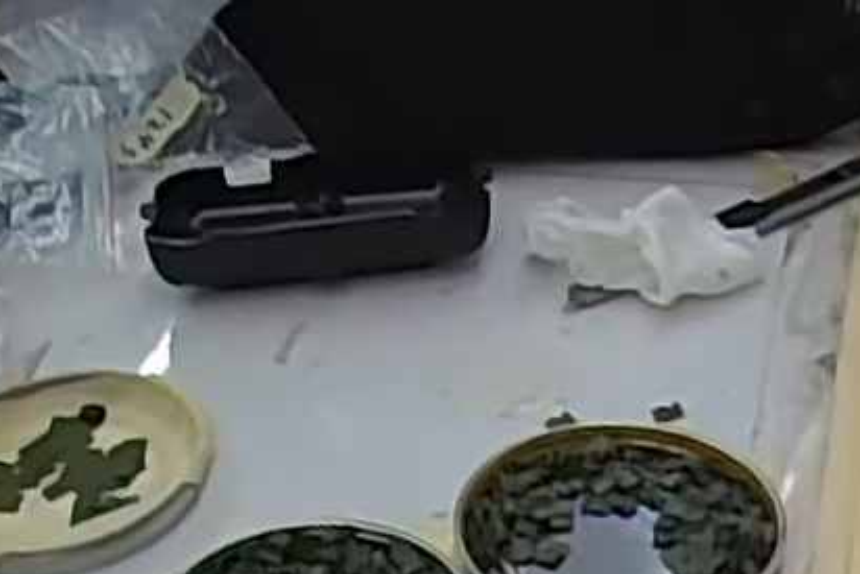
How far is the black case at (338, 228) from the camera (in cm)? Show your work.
Edge pixels: (144, 233), (491, 202)
Actual size ≈ 11.8 cm
Apparent size = √((491 − 144)² + (233 − 202)²) = 348 px
Focal length ≈ 1480 px
Distance from the camera = focal length × actual size ÷ apparent size = 1480 × 11.8 ÷ 348 = 50.2 cm
